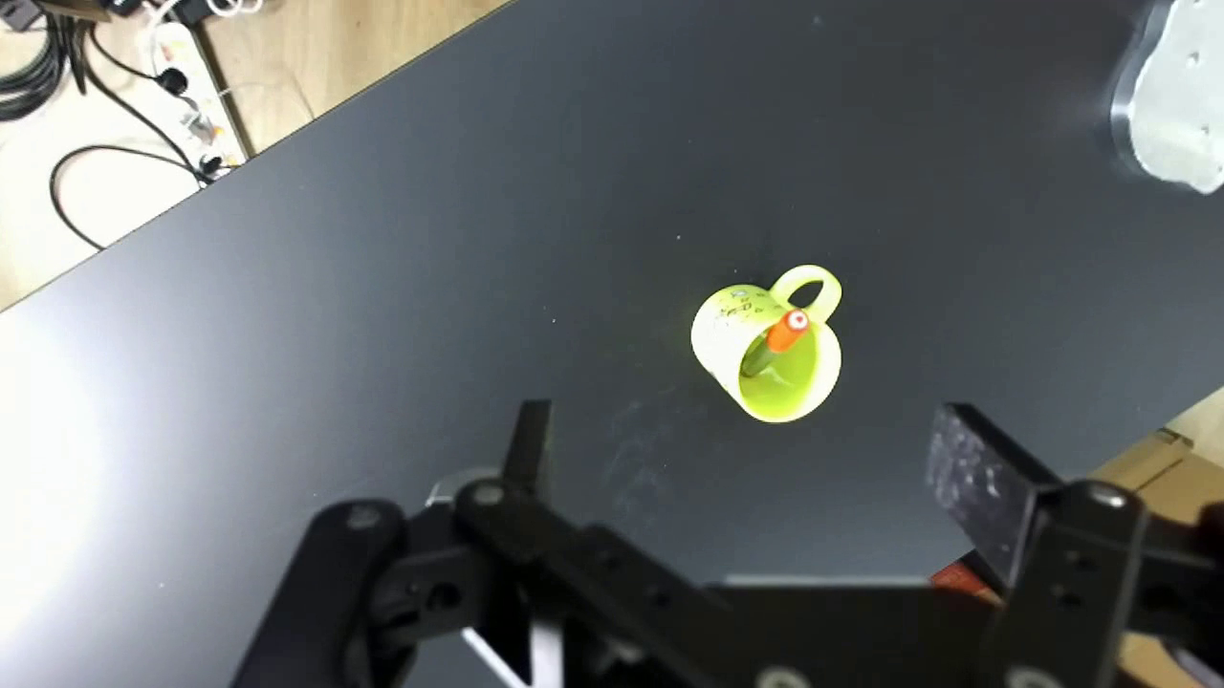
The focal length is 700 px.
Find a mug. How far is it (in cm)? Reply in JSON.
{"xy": [730, 329], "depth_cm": 53.7}
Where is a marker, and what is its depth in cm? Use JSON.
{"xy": [789, 331], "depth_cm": 48.3}
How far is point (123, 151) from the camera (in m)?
1.12
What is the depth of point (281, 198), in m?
0.49
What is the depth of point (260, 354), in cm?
52.3
